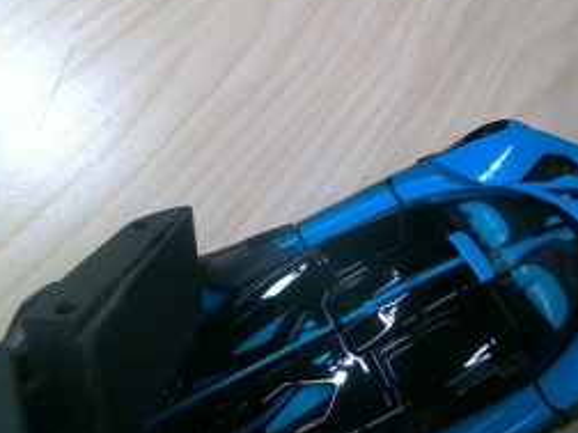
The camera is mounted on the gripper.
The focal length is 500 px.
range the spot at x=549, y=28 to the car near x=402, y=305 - 0.147 meters
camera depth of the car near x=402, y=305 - 0.094 meters
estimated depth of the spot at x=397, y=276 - 0.097 meters
